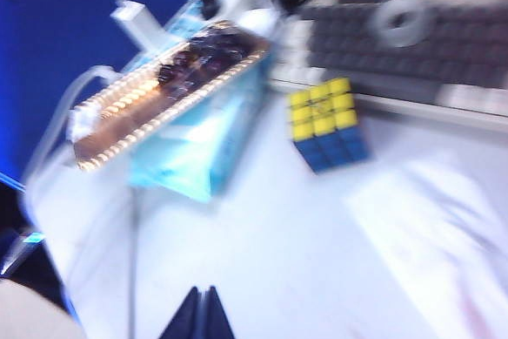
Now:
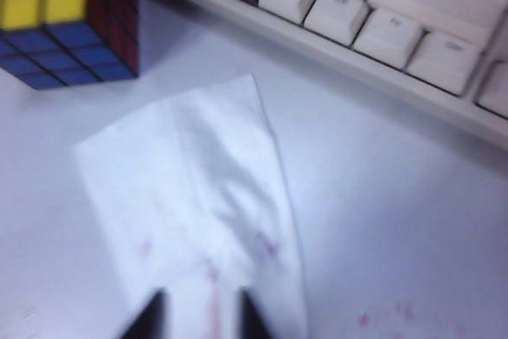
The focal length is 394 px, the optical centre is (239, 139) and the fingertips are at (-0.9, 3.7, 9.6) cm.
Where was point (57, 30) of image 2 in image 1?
[342, 132]
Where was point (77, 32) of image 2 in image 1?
[351, 132]
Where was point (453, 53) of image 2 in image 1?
out of view
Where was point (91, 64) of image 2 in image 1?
[351, 151]
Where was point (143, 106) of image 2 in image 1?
[384, 174]
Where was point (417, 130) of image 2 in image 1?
out of view
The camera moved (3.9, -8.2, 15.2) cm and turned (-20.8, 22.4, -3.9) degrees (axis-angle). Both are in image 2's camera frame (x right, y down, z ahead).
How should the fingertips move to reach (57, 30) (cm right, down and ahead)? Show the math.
Match in image 1: (342, 132)
Lens distortion: small
Without the rotation = (342, 132) rotated by (20.8, -22.4, 3.9) degrees = (191, -16)
Parallax in x = 191 - 57 = 134 px
Pixels from centre = 191 - 239 = -48 px
Depth = (focal length · move right - pixels from centre · move ahead) / parallax = (394 · 3.9 - (-48) · 15.2) / 134 = (1536.6 - (-729.6)) / 134 = 2266.2 / 134 = 16.9 cm
Right of the camera = (x - centre x) · depth / focal length = (57 - 239) · 16.9 / 394 = -7.8 cm
Down from the camera = (y - centre y) · depth / focal length = (30 - 139) · 16.9 / 394 = -4.7 cm
From the fingertips = (right, down, depth) - fingertips = (-7.8, -4.7, 16.9) - (-0.9, 3.7, 9.6) = (-6.9, -8.4, 7.3) cm
Would closing now pinch that exact spot? no
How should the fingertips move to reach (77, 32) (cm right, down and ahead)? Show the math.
Match in image 1: (351, 132)
Lens distortion: small
Without the rotation = (351, 132) rotated by (20.8, -22.4, 3.9) degrees = (200, -15)
Parallax in x = 200 - 77 = 123 px
Pixels from centre = 200 - 239 = -39 px
Depth = (focal length · move right - pixels from centre · move ahead) / parallax = (394 · 3.9 - (-39) · 15.2) / 123 = (1536.6 - (-592.8)) / 123 = 2129.4 / 123 = 17.3 cm
Right of the camera = (x - centre x) · depth / focal length = (77 - 239) · 17.3 / 394 = -7.1 cm
Down from the camera = (y - centre y) · depth / focal length = (32 - 139) · 17.3 / 394 = -4.7 cm
From the fingertips = (right, down, depth) - fingertips = (-7.1, -4.7, 17.3) - (-0.9, 3.7, 9.6) = (-6.2, -8.4, 7.7) cm
Would closing now pinch that exact spot? no
